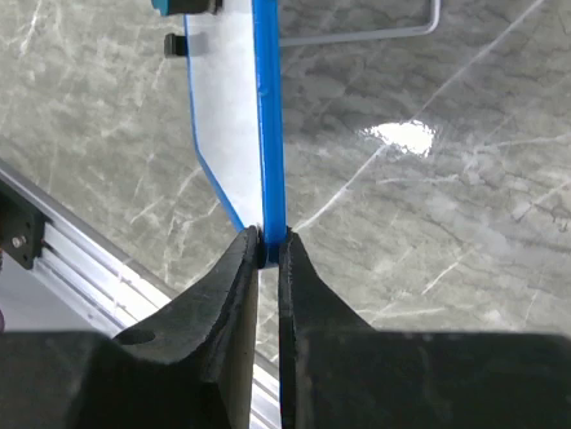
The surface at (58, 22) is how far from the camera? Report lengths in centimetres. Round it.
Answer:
40
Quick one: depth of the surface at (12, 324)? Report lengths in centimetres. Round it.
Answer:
58
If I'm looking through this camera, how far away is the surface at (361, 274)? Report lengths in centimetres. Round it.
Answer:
32
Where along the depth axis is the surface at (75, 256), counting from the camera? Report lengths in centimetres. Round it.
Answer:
48
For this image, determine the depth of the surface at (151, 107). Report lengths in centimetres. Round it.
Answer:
37
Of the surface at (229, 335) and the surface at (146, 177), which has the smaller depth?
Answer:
surface at (229, 335)
